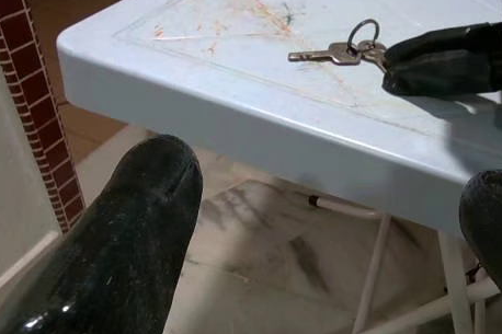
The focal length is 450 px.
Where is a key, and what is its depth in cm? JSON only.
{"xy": [337, 54], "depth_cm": 29.8}
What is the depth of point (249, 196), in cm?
111.1
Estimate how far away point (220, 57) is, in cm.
27.8
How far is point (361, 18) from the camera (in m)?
0.356
